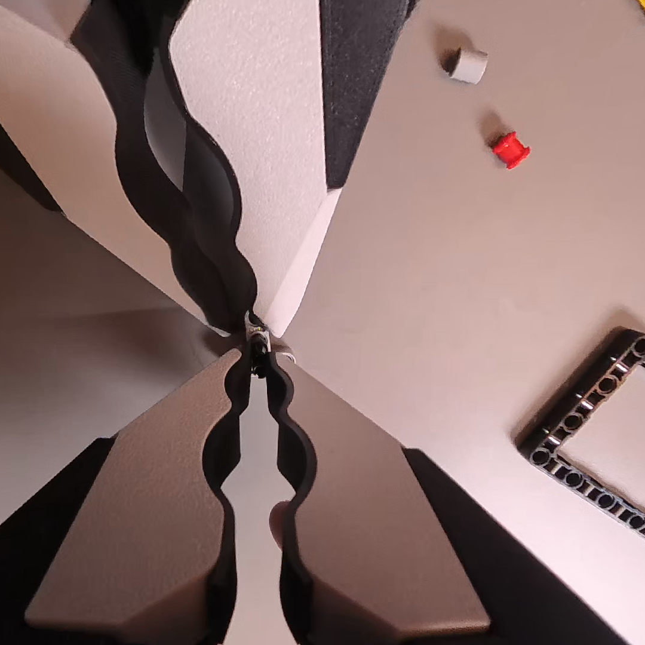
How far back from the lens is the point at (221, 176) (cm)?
15.5 cm

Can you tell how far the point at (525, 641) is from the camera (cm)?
6.0 cm

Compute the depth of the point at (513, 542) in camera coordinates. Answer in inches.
3.0 in

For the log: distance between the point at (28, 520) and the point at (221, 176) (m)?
0.116 m

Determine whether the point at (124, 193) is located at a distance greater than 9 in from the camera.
No

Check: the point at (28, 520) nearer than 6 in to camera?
Yes

